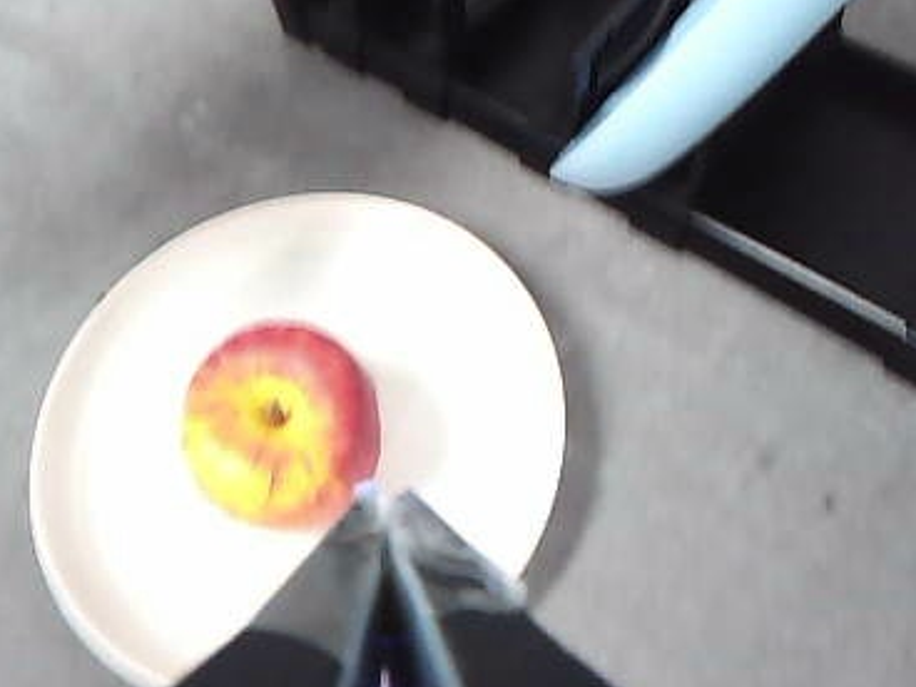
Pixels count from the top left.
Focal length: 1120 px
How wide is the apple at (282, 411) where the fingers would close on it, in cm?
Roughly 6.4 centimeters.

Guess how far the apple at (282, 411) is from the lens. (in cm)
Roughly 37.2 centimeters.

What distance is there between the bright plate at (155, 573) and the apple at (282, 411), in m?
Roughly 0.087 meters.

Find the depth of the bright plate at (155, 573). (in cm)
Roughly 40.7 centimeters.

